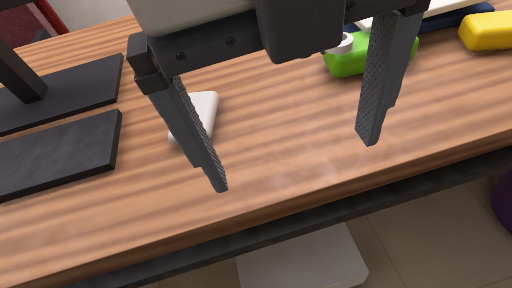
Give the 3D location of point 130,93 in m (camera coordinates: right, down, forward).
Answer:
(-0.327, -0.131, 0.697)

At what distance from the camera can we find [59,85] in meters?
0.755

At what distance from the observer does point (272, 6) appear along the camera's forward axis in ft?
0.311

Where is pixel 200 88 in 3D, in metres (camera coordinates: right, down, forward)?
(-0.136, -0.136, 0.657)

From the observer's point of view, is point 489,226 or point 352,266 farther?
point 489,226

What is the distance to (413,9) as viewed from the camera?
0.477 feet

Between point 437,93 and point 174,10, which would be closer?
point 174,10

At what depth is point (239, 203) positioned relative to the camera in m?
0.440

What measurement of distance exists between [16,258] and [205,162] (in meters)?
0.475

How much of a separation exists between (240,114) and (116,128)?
277mm

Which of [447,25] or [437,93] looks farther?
[447,25]

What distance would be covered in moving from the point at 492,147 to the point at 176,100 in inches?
22.25

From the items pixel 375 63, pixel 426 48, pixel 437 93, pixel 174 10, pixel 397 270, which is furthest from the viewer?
pixel 397 270

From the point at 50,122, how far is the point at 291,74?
0.615m

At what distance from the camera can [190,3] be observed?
0.107 meters

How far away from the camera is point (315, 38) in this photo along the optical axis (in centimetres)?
10.8

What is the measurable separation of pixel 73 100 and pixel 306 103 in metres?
0.594

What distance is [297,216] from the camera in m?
0.472

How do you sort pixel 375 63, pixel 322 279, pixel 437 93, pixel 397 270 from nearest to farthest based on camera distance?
pixel 375 63, pixel 437 93, pixel 322 279, pixel 397 270

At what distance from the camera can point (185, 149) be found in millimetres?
184

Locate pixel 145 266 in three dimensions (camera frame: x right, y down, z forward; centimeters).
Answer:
(-19.1, 21.2, 46.2)

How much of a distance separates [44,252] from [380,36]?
569 millimetres

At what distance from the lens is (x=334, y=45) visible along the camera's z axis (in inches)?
4.45
